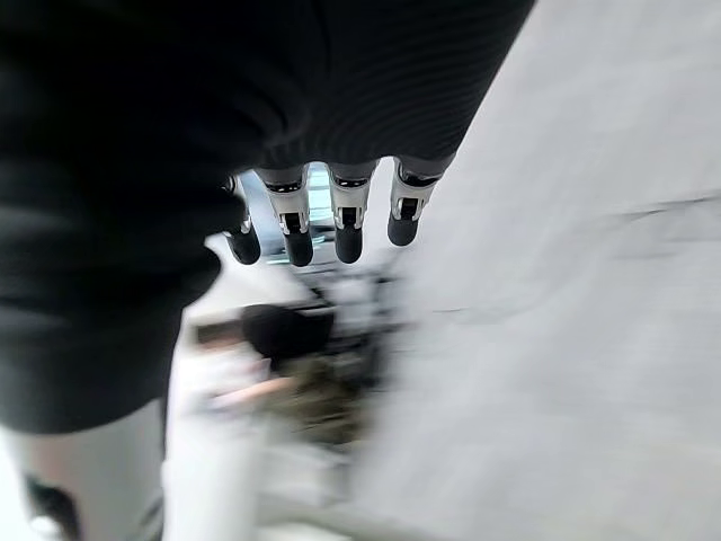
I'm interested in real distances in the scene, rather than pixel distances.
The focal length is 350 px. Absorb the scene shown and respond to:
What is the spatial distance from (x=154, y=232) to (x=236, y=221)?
0.51 inches

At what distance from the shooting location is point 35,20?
0.04 metres

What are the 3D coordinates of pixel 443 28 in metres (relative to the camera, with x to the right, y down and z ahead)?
(0.014, -0.036, 0.050)

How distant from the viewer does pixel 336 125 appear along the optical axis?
0.06 meters

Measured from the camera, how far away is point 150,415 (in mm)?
63

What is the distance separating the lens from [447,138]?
0.07m

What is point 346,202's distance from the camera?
156 mm

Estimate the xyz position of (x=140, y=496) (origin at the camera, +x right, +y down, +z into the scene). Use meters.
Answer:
(-0.039, 0.040, 0.068)

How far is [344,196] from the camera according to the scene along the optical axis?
15.1cm

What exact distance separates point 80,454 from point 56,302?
0.03 m

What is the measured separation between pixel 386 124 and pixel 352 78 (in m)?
0.01

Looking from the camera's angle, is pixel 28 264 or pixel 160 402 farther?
pixel 160 402

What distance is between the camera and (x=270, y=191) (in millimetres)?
146

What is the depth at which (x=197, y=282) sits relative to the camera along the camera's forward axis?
57 mm

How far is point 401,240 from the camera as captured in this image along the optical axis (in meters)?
0.18

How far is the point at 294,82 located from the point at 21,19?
3.6cm

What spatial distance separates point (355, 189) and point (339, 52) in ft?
0.33

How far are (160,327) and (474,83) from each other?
0.214 ft

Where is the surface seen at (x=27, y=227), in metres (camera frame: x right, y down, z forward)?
(-0.038, -0.007, 0.043)
